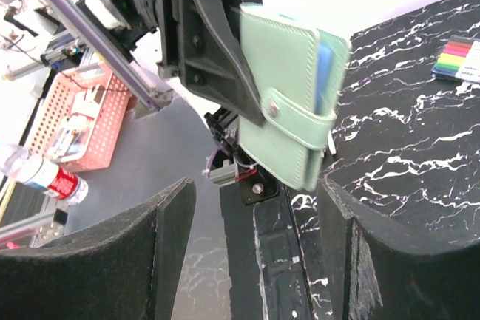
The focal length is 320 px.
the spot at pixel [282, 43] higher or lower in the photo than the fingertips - Higher.
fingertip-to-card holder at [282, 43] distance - 7.9 cm.
